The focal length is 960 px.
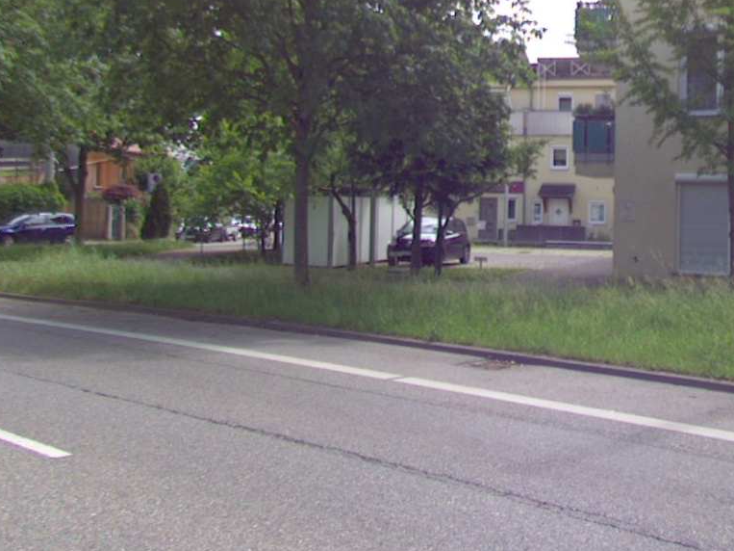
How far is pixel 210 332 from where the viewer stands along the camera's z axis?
42.6ft

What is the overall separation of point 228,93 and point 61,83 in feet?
23.5

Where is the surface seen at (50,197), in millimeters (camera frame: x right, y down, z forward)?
(-13717, -3485, 45806)

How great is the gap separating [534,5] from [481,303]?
4.72 m

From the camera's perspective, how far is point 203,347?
11.5 m

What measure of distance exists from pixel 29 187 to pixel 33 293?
94.2 feet

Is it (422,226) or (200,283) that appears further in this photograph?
(422,226)

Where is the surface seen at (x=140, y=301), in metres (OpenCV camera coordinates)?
(-3.42, 0.34, 15.95)

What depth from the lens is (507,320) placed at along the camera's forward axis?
459 inches

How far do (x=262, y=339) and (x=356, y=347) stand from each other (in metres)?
1.23

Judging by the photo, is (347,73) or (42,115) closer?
(347,73)

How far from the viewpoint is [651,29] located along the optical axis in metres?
16.0

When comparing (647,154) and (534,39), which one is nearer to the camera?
(534,39)

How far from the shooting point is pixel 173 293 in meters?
16.4

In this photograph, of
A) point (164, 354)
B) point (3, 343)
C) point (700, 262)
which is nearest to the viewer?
point (164, 354)

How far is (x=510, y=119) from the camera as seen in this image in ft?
46.2

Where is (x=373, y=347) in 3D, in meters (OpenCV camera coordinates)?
(0.11, 0.80, 11.51)

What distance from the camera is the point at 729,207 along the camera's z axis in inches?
732

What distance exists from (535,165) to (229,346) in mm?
13871

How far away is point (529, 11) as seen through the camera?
1413cm

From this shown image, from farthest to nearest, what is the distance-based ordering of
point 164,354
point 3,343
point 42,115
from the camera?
point 42,115 > point 3,343 > point 164,354

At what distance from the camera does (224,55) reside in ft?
51.6

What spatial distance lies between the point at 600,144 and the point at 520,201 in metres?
27.0
